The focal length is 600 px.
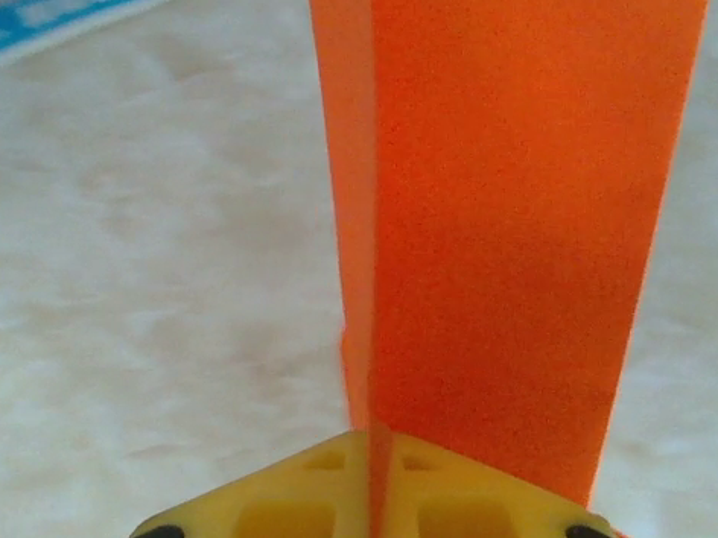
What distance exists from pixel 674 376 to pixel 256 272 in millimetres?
217

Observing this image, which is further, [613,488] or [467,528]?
[613,488]

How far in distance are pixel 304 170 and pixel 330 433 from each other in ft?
0.448

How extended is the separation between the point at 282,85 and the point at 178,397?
0.177 m

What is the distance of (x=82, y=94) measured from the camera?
33.2 centimetres

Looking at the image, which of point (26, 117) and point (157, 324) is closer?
point (157, 324)

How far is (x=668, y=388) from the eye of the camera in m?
0.297

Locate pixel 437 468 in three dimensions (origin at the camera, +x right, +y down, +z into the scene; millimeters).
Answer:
(10, 26, 78)

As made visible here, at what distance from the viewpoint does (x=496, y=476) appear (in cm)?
7.6

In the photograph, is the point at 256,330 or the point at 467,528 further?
the point at 256,330

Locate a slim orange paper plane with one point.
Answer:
(519,170)

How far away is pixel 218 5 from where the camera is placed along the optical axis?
1.145 feet

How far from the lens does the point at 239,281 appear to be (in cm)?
30.6

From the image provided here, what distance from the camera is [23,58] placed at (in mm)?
337

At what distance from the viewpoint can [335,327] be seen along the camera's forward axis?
300 millimetres

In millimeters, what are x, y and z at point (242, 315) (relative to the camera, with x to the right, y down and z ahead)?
(-58, 23, 302)

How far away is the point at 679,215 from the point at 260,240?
0.743 feet

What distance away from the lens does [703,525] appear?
0.924 feet
